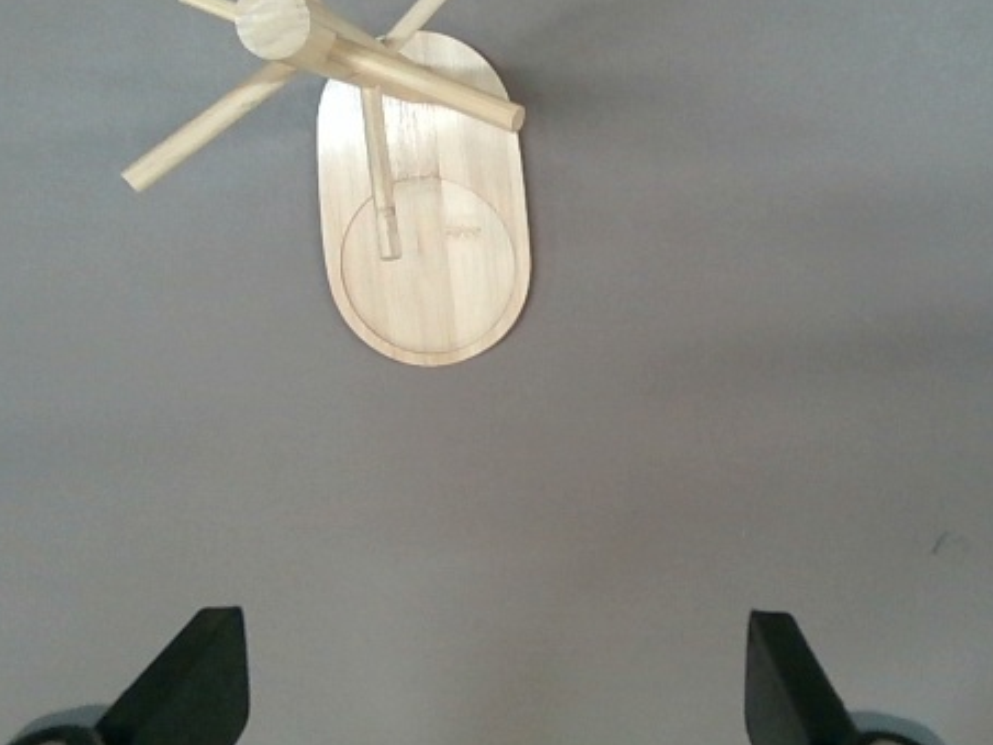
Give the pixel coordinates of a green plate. can't see any green plate
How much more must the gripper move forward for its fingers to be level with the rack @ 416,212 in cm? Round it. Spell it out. forty-one centimetres
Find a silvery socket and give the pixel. no silvery socket in this image
